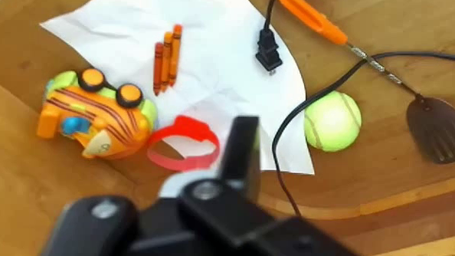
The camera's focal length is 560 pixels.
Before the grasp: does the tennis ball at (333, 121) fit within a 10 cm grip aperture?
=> Yes
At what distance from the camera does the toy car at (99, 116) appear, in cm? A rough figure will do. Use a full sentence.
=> In camera coordinates, the toy car at (99, 116) has a depth of 61 cm.
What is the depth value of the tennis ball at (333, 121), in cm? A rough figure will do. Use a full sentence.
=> The tennis ball at (333, 121) appears at a camera distance of 57 cm.
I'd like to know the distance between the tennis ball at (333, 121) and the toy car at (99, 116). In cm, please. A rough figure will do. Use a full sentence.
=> The distance from the tennis ball at (333, 121) to the toy car at (99, 116) is 25 cm.
